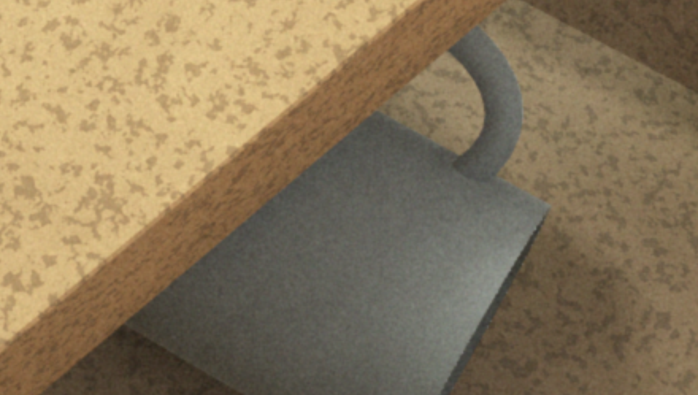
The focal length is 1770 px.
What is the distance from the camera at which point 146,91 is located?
37.3cm

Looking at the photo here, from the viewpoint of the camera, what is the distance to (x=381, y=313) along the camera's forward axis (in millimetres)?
434

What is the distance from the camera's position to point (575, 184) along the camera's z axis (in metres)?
0.568

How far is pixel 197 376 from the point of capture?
0.499 meters

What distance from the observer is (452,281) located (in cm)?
43.4

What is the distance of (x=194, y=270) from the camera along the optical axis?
1.455 ft

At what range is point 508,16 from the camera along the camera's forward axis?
0.605 metres

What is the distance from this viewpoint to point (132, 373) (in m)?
0.495
